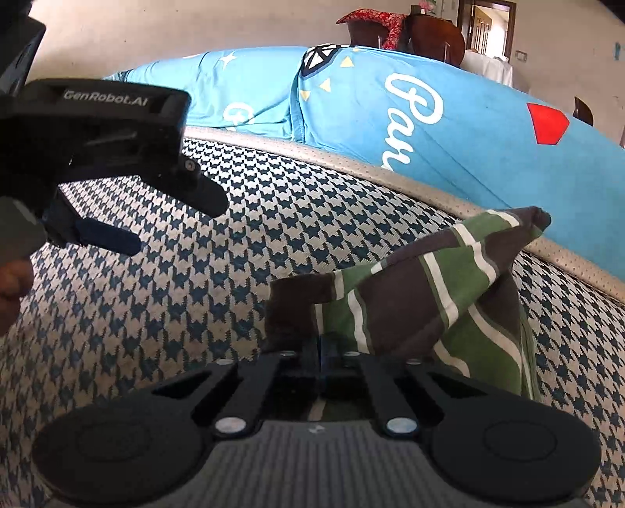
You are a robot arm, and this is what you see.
Identify whichever of the surface at (525, 301) and the surface at (288, 104) lies farther from the camera. Format: JSON
=> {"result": "surface at (288, 104)"}
Please report the distance between the lens and the surface at (464, 253). In cm, please. Format: JSON
=> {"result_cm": 13.1}
What's the distance to the surface at (121, 186) from the camera position, in cm? Format: JSON
=> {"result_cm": 34.3}
When you look at this picture and think about how far things are from the camera, which would you say is nearer, the surface at (73, 343) or the surface at (276, 211)? Format: JSON
=> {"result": "surface at (73, 343)"}
